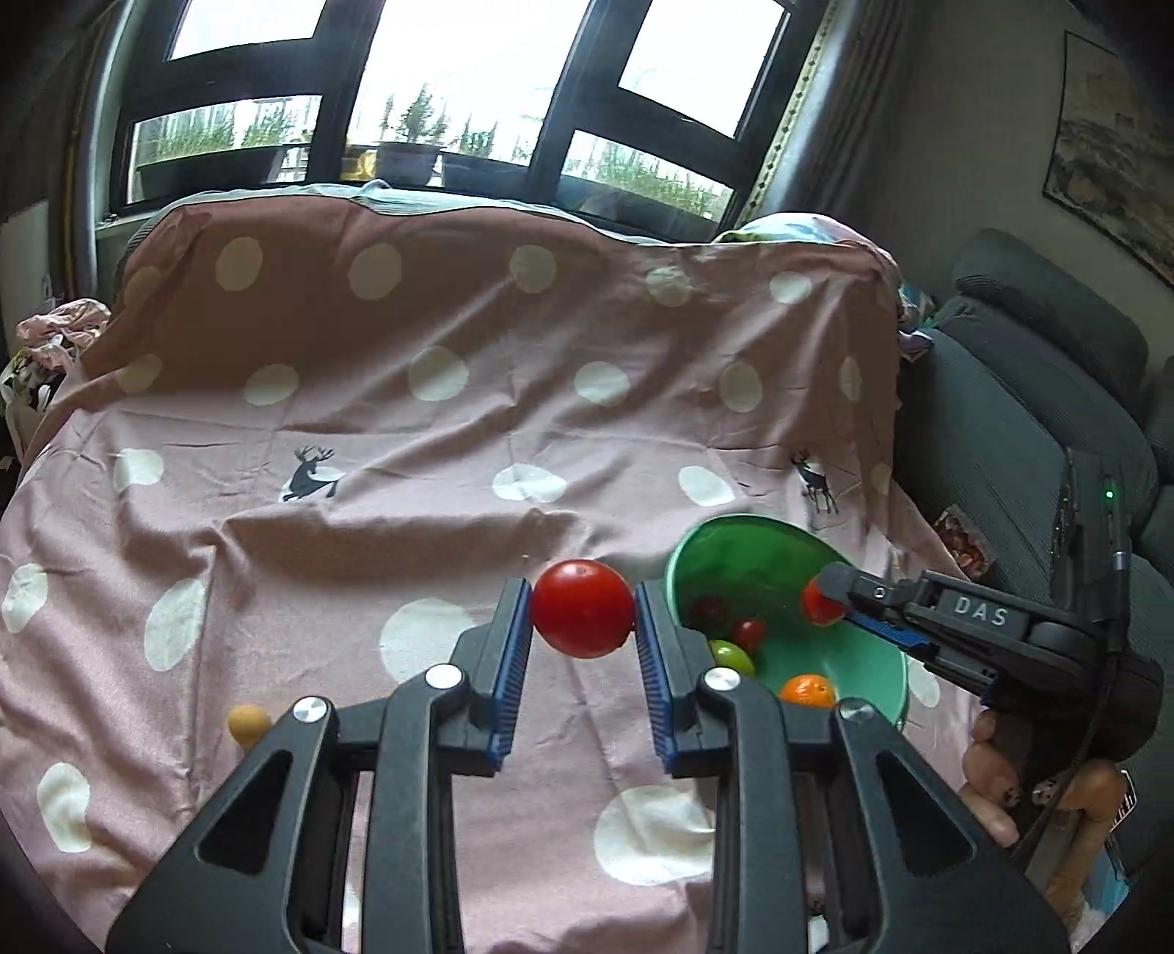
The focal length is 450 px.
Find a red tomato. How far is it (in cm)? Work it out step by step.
Location: (582, 607)
Edges: (582, 559), (582, 658)
Span in the image = 658 − 559 = 99 px
Actual span ≈ 2.7 cm
Distance = focal length × actual span ÷ span in the image = 450 × 2.7 ÷ 99 = 12.3 cm
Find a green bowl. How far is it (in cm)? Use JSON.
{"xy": [872, 660], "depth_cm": 28.6}
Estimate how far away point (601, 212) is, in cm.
120.6
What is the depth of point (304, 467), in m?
0.341
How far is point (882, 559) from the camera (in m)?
0.480
